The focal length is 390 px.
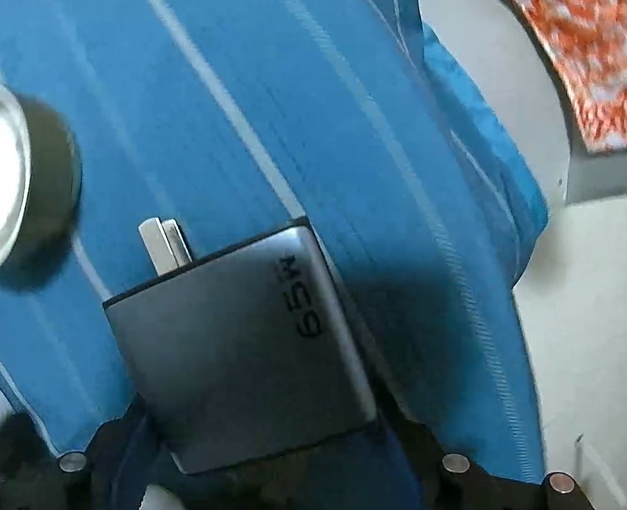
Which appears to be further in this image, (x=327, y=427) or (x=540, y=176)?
(x=540, y=176)

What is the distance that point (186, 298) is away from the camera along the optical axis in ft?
0.313

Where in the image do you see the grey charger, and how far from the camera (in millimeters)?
(240,343), 96 millimeters

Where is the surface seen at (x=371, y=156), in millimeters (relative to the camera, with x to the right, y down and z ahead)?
(21, -35, 134)

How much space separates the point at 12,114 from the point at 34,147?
0.71 inches

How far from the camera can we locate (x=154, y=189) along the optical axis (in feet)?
0.429

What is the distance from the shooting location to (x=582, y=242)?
0.935m

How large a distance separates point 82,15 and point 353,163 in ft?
0.432

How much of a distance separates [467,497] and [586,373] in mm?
1337

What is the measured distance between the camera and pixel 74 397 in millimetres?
136

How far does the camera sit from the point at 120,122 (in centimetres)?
12.7

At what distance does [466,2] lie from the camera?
41.4 cm

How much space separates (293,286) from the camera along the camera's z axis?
0.094 m

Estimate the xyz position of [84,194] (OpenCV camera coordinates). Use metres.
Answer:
(-0.087, -0.025, 0.130)

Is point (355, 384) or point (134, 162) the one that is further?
point (134, 162)

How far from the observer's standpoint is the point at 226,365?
0.096 m

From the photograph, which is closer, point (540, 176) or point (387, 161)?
point (387, 161)

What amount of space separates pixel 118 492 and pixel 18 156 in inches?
4.42
